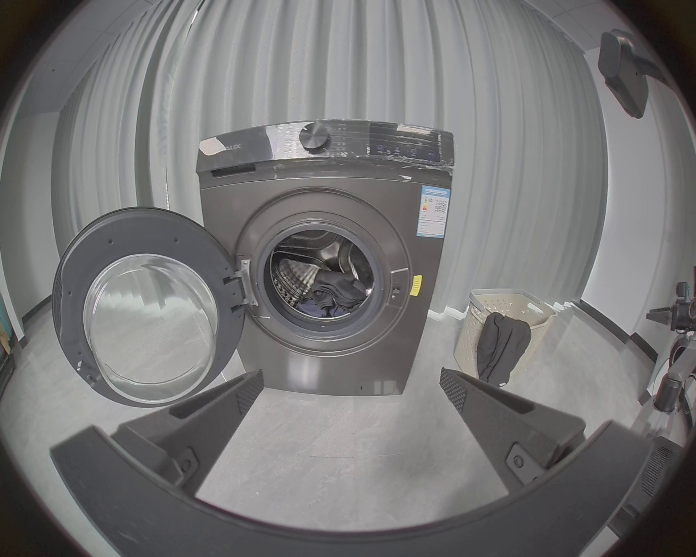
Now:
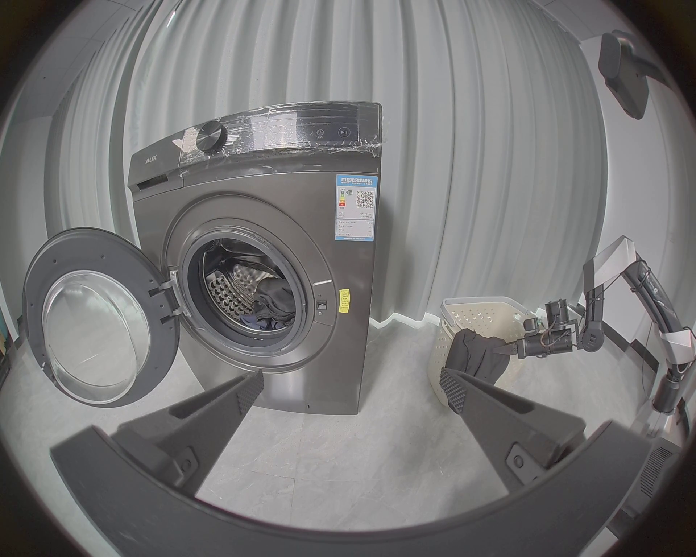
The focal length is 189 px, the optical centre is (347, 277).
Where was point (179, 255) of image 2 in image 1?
[257, 244]
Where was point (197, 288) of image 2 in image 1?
[266, 278]
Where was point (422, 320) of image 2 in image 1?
[443, 312]
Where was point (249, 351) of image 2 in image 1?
[314, 336]
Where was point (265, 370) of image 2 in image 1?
[326, 354]
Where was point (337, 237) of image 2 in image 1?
[418, 233]
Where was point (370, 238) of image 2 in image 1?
[441, 236]
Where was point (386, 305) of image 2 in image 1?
hidden
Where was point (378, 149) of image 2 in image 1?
[453, 170]
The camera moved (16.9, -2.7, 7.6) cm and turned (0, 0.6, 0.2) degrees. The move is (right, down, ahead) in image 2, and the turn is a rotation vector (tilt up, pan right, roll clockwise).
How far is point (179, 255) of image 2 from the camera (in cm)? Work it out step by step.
Match in image 1: (257, 244)
Lens distortion: too large to triangulate
Estimated depth ~ 34.9 cm
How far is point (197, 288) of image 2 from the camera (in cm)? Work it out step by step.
Match in image 1: (266, 278)
Lens distortion: too large to triangulate
Estimated depth ~ 41.4 cm
